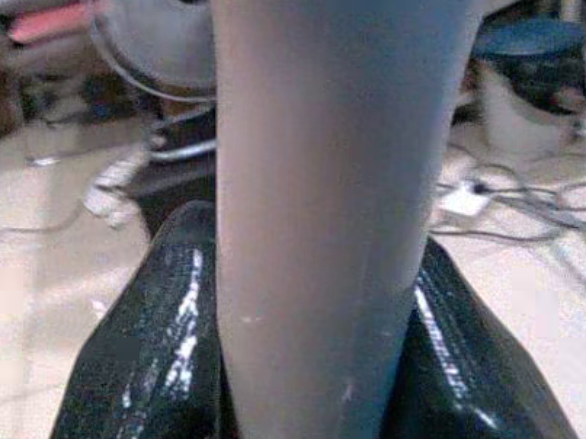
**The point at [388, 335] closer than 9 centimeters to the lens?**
yes

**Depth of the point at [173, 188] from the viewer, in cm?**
I'd estimate 106.4 centimeters.

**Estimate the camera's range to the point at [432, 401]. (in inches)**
Roughly 2.3 inches from the viewpoint.

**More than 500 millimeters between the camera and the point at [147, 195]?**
yes

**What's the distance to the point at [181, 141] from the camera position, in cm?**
I'd say 116.6 centimeters.

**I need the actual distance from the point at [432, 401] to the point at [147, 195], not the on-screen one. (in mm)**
Looks like 1036 millimeters.

